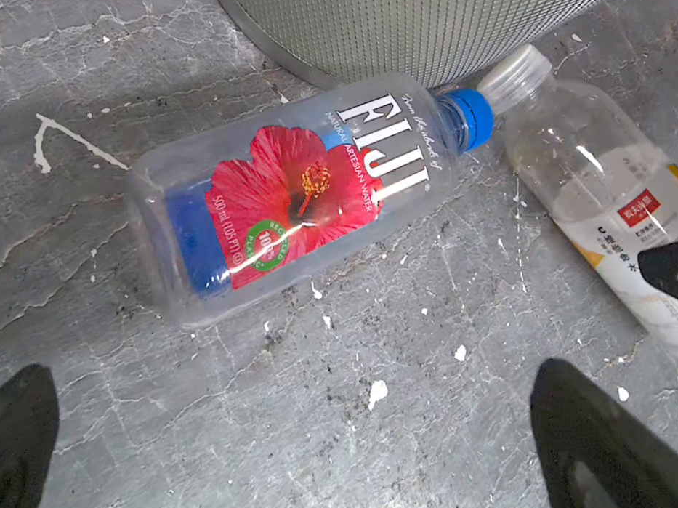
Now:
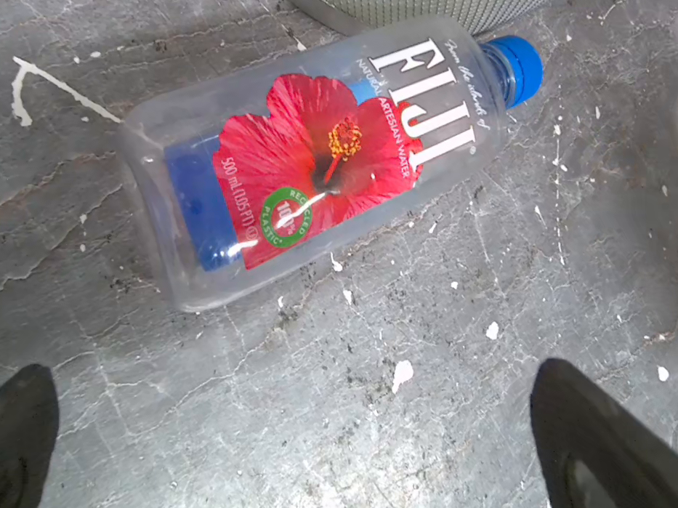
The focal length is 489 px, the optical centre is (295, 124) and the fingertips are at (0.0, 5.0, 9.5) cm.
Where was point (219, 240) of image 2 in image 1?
[211, 267]
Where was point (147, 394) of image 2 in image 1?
[148, 410]
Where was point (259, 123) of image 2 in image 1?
[244, 167]
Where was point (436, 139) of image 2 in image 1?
[394, 179]
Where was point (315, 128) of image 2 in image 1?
[291, 170]
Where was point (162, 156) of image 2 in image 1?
[162, 197]
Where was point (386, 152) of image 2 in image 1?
[351, 190]
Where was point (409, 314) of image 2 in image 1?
[383, 337]
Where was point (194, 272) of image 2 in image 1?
[189, 296]
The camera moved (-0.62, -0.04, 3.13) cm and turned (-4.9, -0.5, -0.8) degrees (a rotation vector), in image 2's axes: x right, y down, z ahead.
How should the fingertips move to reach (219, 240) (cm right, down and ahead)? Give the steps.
Match in image 1: (211, 267)
Lens distortion: small, but non-square pixels can throw off triangulation
Estimated depth ≈ 13.2 cm
Right of the camera = (x − centre x) × depth ÷ focal length = (219 − 295) × 13.2 ÷ 489 = -2.1 cm
Down from the camera = (y − centre y) × depth ÷ focal length = (240 − 124) × 13.2 ÷ 489 = 3.1 cm
Offset = (right, down, depth) − fingertips = (-2.1, 3.1, 13.2) − (0.0, 5.0, 9.5) = (-2.1, -1.9, 3.7) cm
Would closing now pinch that exact spot? no
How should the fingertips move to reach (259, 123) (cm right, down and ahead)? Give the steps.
Match in image 1: (244, 167)
Lens distortion: small
Corrected for the turn = (244, 167) rotated by (4.9, 0.5, 0.8) degrees = (248, 124)
Parallax in x = 248 − 259 = -11 px
Pixels from centre = 248 − 295 = -47 px
Depth = (focal length × move right − pixels from centre × move ahead) ÷ parallax = (489 × (-0.62) − (-47) × 3.13) ÷ (-11) = (-303.18 − (-147.11)) ÷ (-11) = -156.07 ÷ (-11) = 14.2 cm
Right of the camera = (x − centre x) × depth ÷ focal length = (259 − 295) × 14.2 ÷ 489 = -1.0 cm
Down from the camera = (y − centre y) × depth ÷ focal length = (123 − 124) × 14.2 ÷ 489 = 0.0 cm
Offset = (right, down, depth) − fingertips = (-1.0, 0.0, 14.2) − (0.0, 5.0, 9.5) = (-1.0, -5.0, 4.7) cm
Would closing now pinch that exact spot? no
